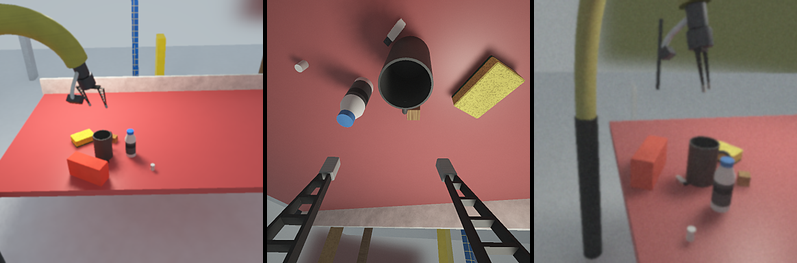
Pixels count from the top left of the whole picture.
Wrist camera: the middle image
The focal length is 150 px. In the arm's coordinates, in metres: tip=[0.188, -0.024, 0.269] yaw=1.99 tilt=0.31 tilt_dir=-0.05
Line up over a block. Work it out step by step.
Block: at (414, 113)
Where the gripper would land: (407, 54)
Gap right in the picture ≈ 0.030 m
Gap up in the picture ≈ -0.117 m
Picture right, in the arm's axes = (cos(yaw), sin(yaw)) = (cos(1.99), sin(1.99)) = (-0.407, 0.913)
Picture up, in the arm's axes = (-sin(yaw), cos(yaw)) = (-0.913, -0.407)
Move = gap right * picture right + gap up * picture up = 0.030 * (-0.407, 0.913) + (-0.117) * (-0.913, -0.407) = (0.095, 0.075) m
New position = tip + move = (0.188, -0.024) + (0.095, 0.075) = (0.283, 0.051) m
Length of the move = sqrt(0.095^2 + 0.075^2) = 0.121 m
Lined up before moving (within 0.02 m)? 0.121 >= 0.02, so no
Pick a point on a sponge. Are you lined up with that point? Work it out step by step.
Sponge: at (486, 87)
Where the gripper would land: (407, 54)
Gap right in the picture ≈ 0.151 m
Gap up in the picture ≈ -0.035 m
Picture right, in the arm's axes = (cos(yaw), sin(yaw)) = (cos(1.99), sin(1.99)) = (-0.407, 0.913)
Picture up, in the arm's axes = (-sin(yaw), cos(yaw)) = (-0.913, -0.407)
Move = gap right * picture right + gap up * picture up = 0.151 * (-0.407, 0.913) + (-0.035) * (-0.913, -0.407) = (-0.030, 0.152) m
New position = tip + move = (0.188, -0.024) + (-0.030, 0.152) = (0.158, 0.128) m
Length of the move = sqrt((-0.030)^2 + 0.152^2) = 0.155 m
Lined up (within 0.02 m)? 0.155 >= 0.02, so no
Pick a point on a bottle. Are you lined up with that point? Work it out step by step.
Bottle: at (354, 102)
Where the gripper would land: (407, 54)
Gap right in the picture ≈ -0.084 m
Gap up in the picture ≈ -0.059 m
Picture right, in the arm's axes = (cos(yaw), sin(yaw)) = (cos(1.99), sin(1.99)) = (-0.407, 0.913)
Picture up, in the arm's axes = (-sin(yaw), cos(yaw)) = (-0.913, -0.407)
Move = gap right * picture right + gap up * picture up = -0.084 * (-0.407, 0.913) + (-0.059) * (-0.913, -0.407) = (0.088, -0.053) m
New position = tip + move = (0.188, -0.024) + (0.088, -0.053) = (0.276, -0.077) m
Length of the move = sqrt(0.088^2 + (-0.053)^2) = 0.103 m
Lined up (within 0.02 m)? 0.103 >= 0.02, so no
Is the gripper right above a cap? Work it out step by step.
Cap: at (301, 66)
Where the gripper would land: (407, 54)
Gap right in the picture ≈ -0.218 m
Gap up in the picture ≈ -0.031 m
Picture right, in the arm's axes = (cos(yaw), sin(yaw)) = (cos(1.99), sin(1.99)) = (-0.407, 0.913)
Picture up, in the arm's axes = (-sin(yaw), cos(yaw)) = (-0.913, -0.407)
Move = gap right * picture right + gap up * picture up = -0.218 * (-0.407, 0.913) + (-0.031) * (-0.913, -0.407) = (0.117, -0.186) m
New position = tip + move = (0.188, -0.024) + (0.117, -0.186) = (0.305, -0.210) m
Length of the move = sqrt(0.117^2 + (-0.186)^2) = 0.220 m
Lined up (within 0.02 m)? 0.220 >= 0.02, so no
